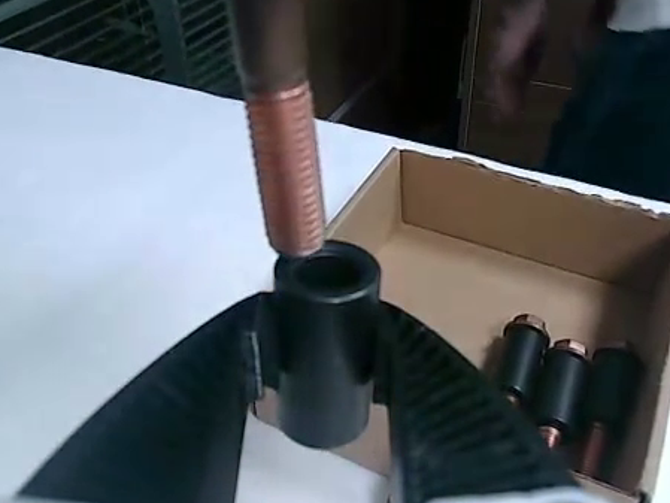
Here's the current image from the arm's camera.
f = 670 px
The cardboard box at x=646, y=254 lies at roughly 13.7in from the camera.
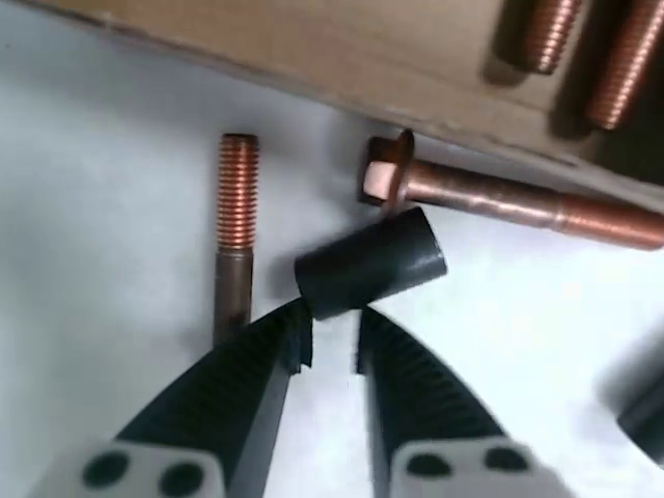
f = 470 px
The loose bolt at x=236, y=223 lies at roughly 4.6in from the camera.
